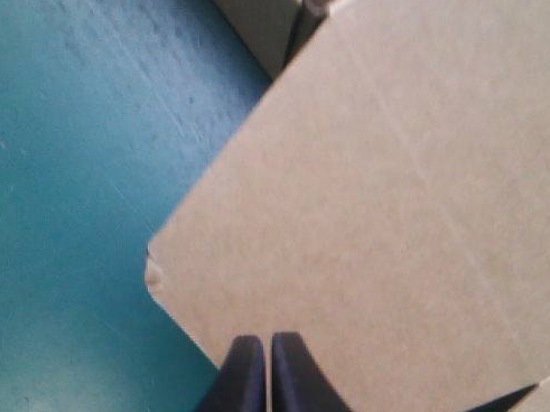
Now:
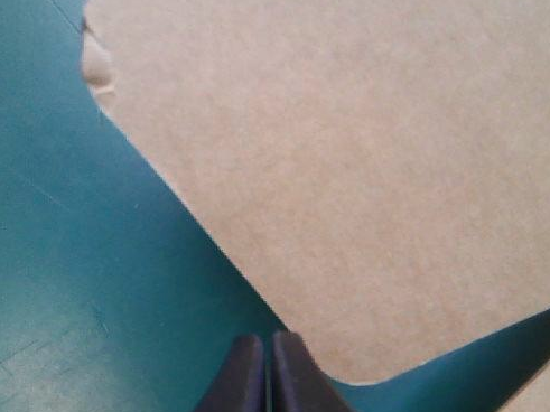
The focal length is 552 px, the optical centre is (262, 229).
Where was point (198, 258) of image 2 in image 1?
hidden
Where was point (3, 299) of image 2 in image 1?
[82, 406]
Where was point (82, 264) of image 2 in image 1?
[139, 380]
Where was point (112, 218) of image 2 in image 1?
[162, 346]
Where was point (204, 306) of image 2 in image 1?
out of view
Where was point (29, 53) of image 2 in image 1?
[106, 228]
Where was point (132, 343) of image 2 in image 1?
out of view
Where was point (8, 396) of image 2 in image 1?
out of view
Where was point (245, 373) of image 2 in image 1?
on the gripper
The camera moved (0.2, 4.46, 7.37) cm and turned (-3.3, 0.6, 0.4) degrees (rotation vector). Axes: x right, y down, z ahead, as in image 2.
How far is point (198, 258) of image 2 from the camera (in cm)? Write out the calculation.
Same point in image 1: hidden, so can't triangulate
Estimated depth ≈ 19.5 cm
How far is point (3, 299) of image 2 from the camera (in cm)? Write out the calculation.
Same point in image 1: (82, 406)
Lens distortion: small
Corrected for the turn = (82, 406) rotated by (3.3, -0.6, -0.4) degrees = (80, 373)
Disparity in x = 80 - 3 = 77 px
Pixels from centre = 80 - 262 = -182 px
Depth = (focal length × move right - pixels from centre × move ahead) / disparity = (552 × 0.2 - (-182) × 7.37) / 77 = (110.4 - (-1341.34)) / 77 = 1451.74 / 77 = 18.9 cm
